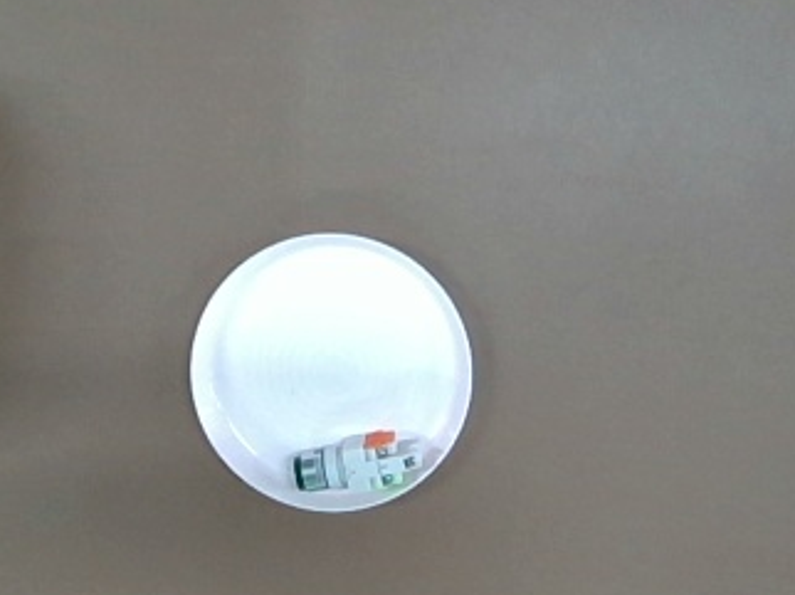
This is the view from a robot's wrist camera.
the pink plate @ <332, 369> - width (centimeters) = 18.6
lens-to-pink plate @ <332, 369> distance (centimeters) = 63.9
